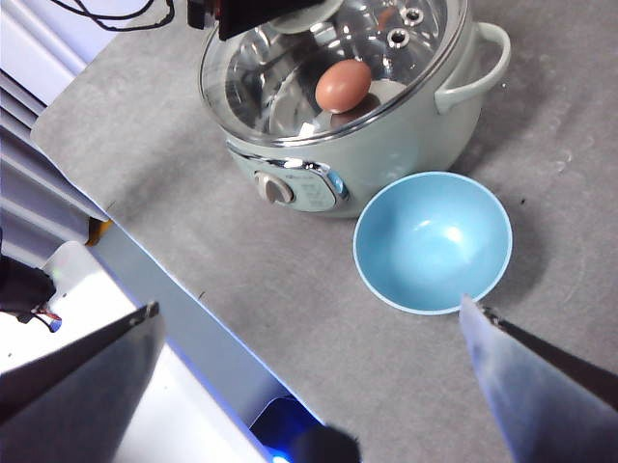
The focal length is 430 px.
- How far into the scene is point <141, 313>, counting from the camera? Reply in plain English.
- Looks like 11.7 centimetres.
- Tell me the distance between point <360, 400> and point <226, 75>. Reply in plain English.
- Around 32.0 centimetres.
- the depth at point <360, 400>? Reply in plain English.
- Depth: 36.1 centimetres.
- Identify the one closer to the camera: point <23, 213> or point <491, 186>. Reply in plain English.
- Point <491, 186>, I think.
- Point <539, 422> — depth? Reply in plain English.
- Somewhere near 9.8 centimetres.
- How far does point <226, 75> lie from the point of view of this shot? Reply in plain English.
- That's 41.8 centimetres.
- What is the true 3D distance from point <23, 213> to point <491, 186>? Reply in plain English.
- roughly 156.7 centimetres
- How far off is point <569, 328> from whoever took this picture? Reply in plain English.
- About 32.9 centimetres from the camera.
